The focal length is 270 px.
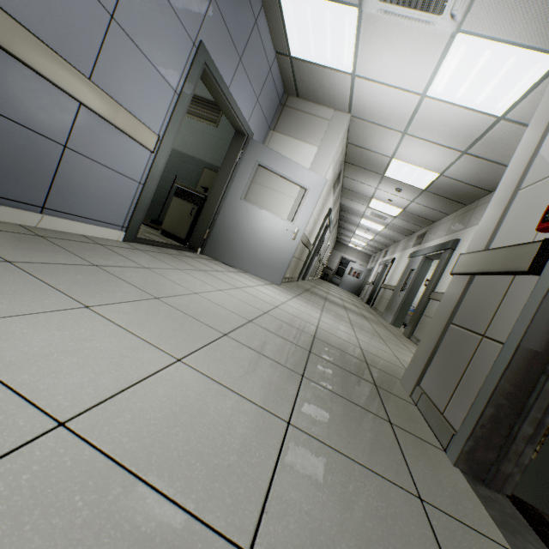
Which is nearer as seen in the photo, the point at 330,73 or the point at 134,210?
the point at 134,210

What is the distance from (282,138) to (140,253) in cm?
365

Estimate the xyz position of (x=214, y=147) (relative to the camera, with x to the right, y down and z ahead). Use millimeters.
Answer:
(-1161, -2465, 5348)

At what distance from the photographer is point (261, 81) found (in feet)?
13.6

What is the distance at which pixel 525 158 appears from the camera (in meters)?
1.91

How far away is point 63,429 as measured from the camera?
2.07 ft

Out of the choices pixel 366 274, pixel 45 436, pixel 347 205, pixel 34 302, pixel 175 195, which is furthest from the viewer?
pixel 366 274

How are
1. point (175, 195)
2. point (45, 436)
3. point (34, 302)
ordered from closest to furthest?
point (45, 436) < point (34, 302) < point (175, 195)

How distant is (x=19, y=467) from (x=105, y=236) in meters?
2.59

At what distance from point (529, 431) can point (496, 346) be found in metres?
0.37

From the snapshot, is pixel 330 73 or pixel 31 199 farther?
pixel 330 73

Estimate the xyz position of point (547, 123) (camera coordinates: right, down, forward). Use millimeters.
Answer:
(1821, -1003, 1829)

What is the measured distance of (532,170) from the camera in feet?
5.93

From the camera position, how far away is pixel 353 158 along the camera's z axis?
6.43 meters

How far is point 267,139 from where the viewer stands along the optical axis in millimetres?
5180

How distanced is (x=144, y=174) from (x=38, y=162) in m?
1.00

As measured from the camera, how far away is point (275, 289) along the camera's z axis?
447 cm

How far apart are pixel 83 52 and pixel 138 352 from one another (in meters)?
2.17

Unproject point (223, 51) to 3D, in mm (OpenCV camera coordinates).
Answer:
(-583, -2553, 3137)

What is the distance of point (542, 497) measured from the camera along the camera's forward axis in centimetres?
119

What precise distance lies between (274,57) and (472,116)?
2956mm

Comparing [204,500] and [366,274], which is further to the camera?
[366,274]

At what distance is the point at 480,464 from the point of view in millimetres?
1244
